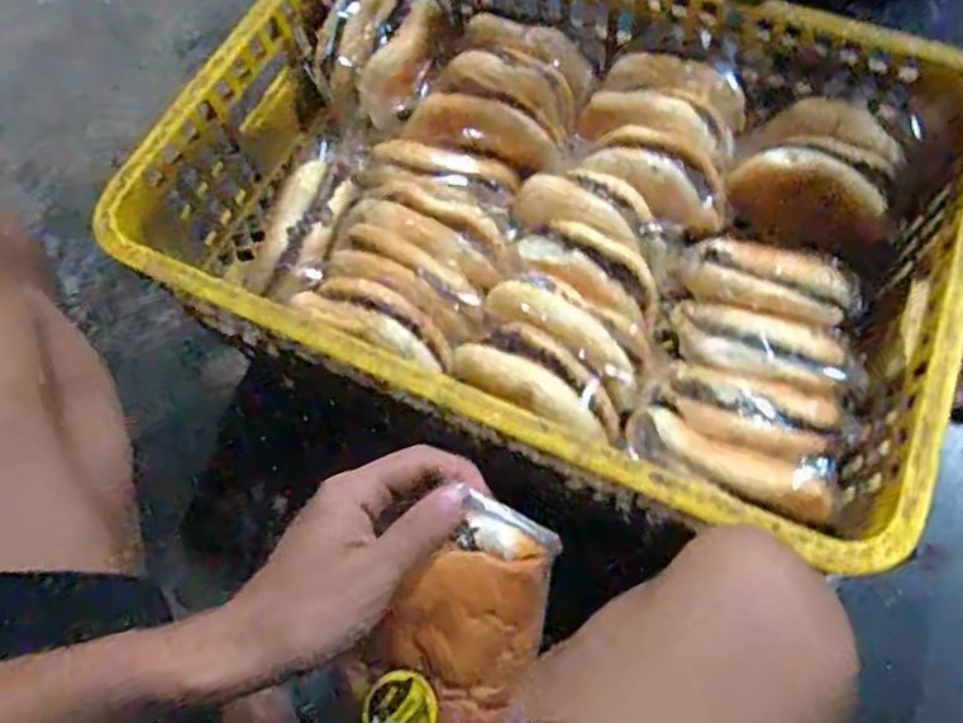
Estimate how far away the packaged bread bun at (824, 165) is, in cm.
67.7
